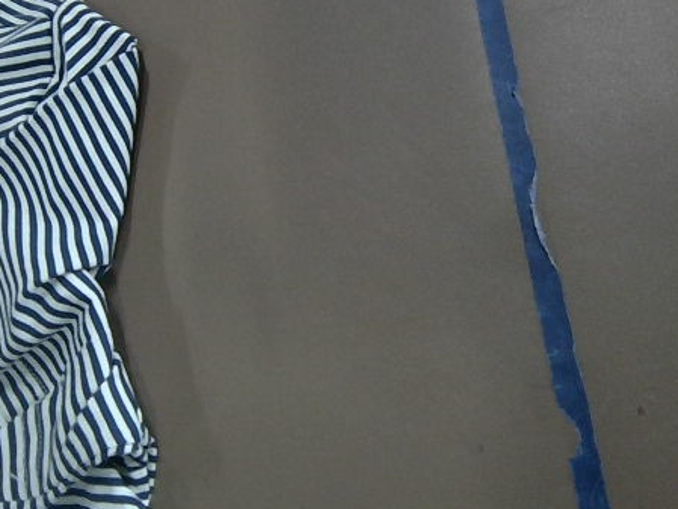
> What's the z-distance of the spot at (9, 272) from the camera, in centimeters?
29.6
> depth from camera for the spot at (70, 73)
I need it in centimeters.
30.9
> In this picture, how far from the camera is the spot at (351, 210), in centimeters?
27.4
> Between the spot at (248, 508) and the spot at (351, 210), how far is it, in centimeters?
12.0
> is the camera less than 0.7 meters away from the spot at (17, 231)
Yes.
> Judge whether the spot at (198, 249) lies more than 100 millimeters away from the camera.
Yes.
